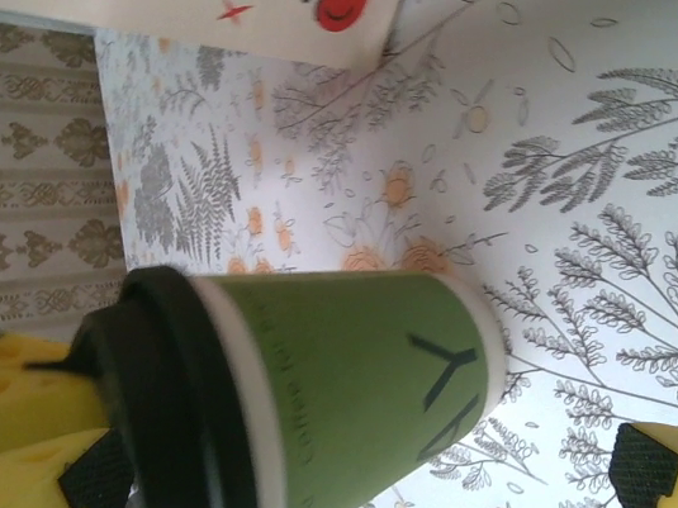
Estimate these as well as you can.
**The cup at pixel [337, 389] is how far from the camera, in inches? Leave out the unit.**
4.6

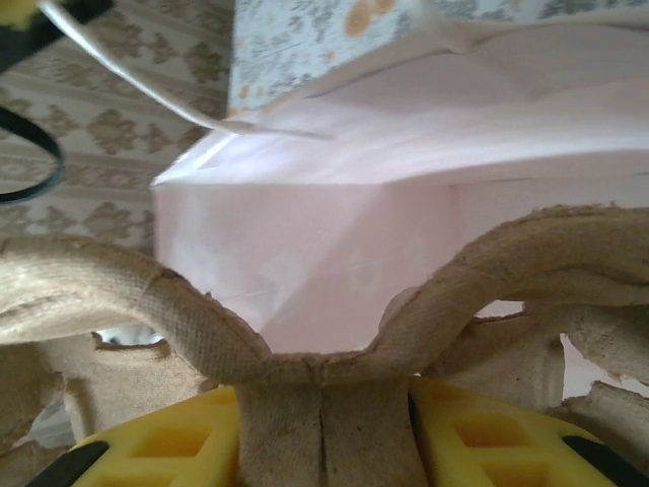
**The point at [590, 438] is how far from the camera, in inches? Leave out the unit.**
2.4

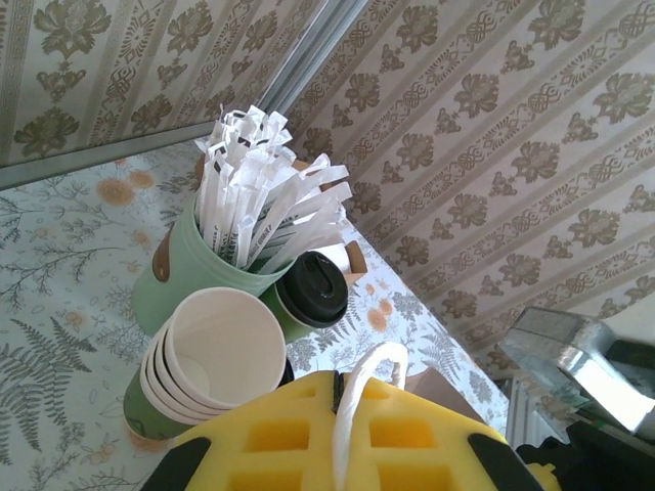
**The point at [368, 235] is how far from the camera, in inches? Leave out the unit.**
32.3

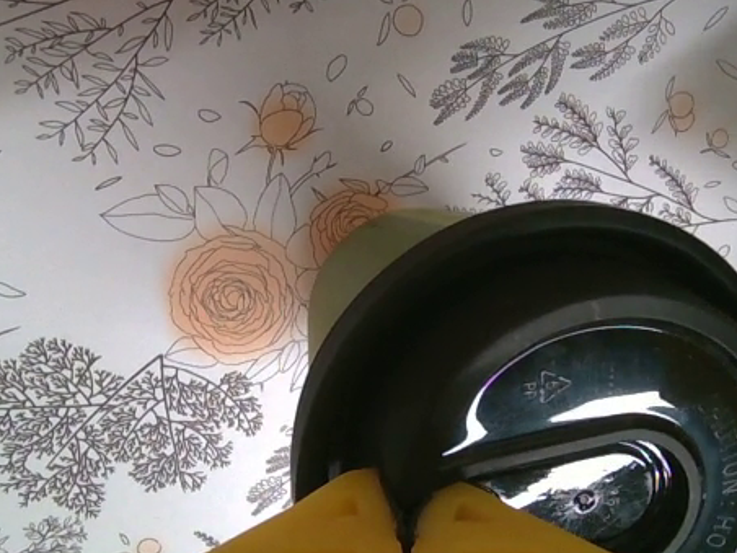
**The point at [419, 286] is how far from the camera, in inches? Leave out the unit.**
3.7

